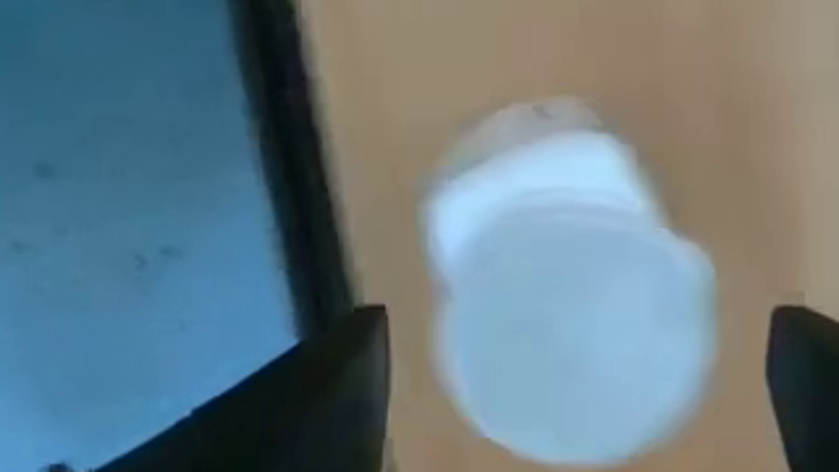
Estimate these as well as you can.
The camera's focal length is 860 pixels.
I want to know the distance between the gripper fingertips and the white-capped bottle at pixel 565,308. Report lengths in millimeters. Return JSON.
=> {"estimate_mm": 12}
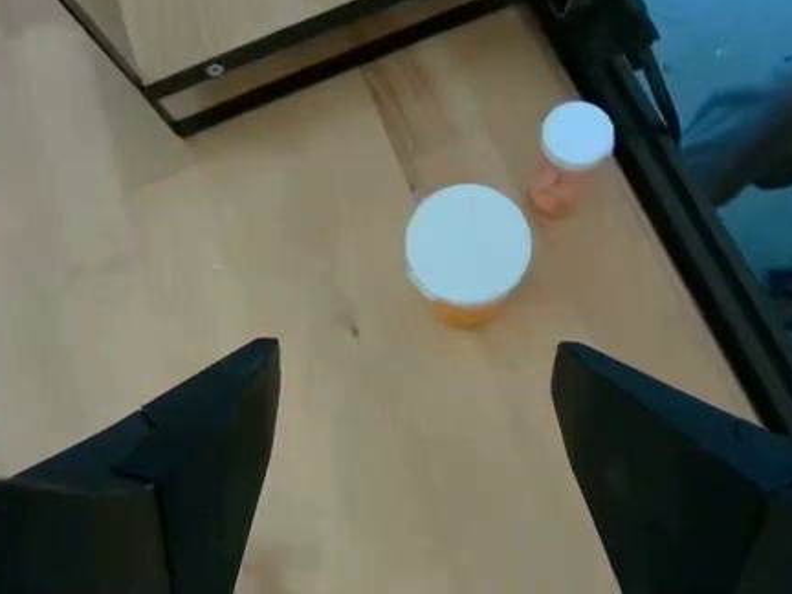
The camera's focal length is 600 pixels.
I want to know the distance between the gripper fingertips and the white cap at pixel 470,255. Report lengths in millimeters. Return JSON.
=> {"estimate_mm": 108}
